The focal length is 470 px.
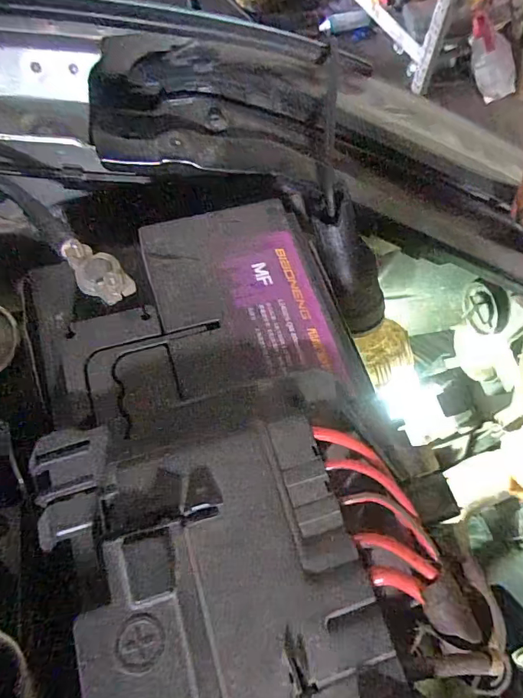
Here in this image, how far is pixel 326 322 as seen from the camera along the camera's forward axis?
259mm

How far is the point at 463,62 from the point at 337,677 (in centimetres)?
200.4

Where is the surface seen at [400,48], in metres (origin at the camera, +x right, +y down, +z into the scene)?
(0.482, -1.043, 1.629)

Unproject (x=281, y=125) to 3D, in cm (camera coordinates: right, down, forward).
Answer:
(1.5, -16.7, 35.0)

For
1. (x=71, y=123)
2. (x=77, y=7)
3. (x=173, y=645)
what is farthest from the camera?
(x=71, y=123)

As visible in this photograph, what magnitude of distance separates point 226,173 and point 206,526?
0.774 ft

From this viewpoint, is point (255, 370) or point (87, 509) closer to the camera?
point (87, 509)

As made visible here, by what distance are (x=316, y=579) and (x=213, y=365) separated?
0.109 metres

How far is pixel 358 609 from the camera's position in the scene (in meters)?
0.180

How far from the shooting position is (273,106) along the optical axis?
1.164ft

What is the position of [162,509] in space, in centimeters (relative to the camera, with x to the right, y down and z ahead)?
(-3.9, 6.4, 18.6)

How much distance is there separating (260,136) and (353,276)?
0.409 feet

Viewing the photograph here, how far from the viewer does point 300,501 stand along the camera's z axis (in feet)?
0.653

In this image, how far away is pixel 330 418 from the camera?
0.731ft

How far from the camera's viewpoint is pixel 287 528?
0.192 metres

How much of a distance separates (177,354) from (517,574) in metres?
0.364

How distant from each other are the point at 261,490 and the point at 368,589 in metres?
0.056

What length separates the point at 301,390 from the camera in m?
0.231

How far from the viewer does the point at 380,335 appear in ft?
1.159

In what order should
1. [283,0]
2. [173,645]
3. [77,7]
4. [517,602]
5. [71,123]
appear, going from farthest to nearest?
[283,0]
[517,602]
[71,123]
[77,7]
[173,645]

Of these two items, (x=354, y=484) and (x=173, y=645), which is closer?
(x=173, y=645)

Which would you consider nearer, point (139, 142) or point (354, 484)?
point (354, 484)

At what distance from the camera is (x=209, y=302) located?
259 millimetres
